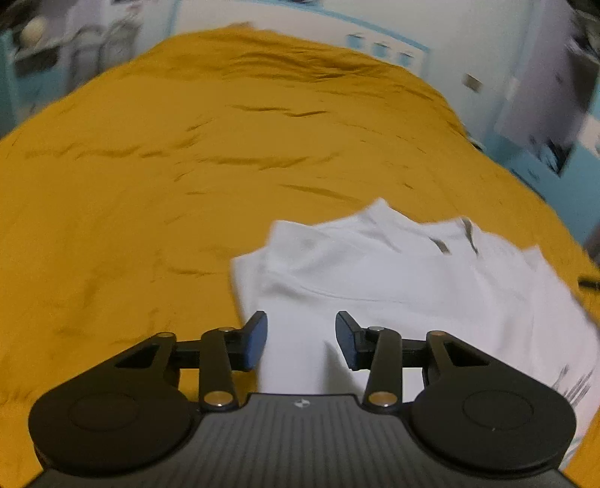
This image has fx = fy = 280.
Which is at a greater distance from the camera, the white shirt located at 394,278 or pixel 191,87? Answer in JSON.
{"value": "pixel 191,87"}

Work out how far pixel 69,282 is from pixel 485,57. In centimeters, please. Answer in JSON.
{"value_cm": 239.1}

